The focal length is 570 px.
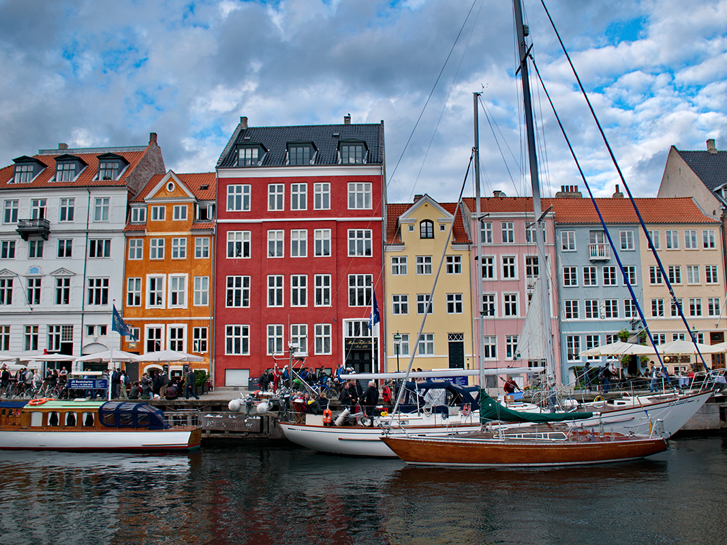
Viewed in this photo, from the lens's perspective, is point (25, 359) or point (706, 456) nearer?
point (706, 456)

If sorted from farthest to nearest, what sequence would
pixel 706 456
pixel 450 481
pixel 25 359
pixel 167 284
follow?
pixel 167 284, pixel 25 359, pixel 706 456, pixel 450 481

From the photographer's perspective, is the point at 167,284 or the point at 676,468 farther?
the point at 167,284

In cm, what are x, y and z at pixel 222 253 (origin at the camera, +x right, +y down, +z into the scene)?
(-1062, -146, 4327)

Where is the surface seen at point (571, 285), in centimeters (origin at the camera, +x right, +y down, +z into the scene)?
(1615, 103, 4454)

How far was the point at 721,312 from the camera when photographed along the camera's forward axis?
1735 inches

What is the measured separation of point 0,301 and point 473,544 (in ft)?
143

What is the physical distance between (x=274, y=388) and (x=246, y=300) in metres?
12.5

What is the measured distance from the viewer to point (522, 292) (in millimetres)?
43632

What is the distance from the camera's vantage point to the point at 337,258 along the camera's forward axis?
42.9 m

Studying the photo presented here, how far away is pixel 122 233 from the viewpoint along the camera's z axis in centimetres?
4411

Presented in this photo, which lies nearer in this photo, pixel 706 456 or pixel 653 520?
pixel 653 520

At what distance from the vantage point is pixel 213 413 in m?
29.5

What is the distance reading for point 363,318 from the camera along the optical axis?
41938 mm

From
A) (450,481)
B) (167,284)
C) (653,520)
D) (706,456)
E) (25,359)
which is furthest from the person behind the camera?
(167,284)

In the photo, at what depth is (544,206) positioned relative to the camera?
155 ft

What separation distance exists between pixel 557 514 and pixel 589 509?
1.15 metres

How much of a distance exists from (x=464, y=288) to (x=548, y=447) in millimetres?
22759

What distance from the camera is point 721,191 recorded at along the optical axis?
4677 centimetres

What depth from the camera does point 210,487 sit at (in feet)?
63.9

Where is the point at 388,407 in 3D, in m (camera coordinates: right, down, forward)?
(1.08, 5.91, 25.24)

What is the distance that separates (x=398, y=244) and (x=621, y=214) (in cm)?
1881

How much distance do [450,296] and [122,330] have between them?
74.6ft
